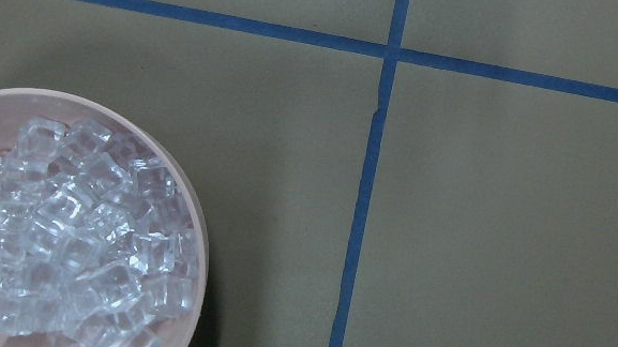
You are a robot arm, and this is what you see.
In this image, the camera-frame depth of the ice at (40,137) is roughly 32.2 centimeters.
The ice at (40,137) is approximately 2.7 centimeters in width.
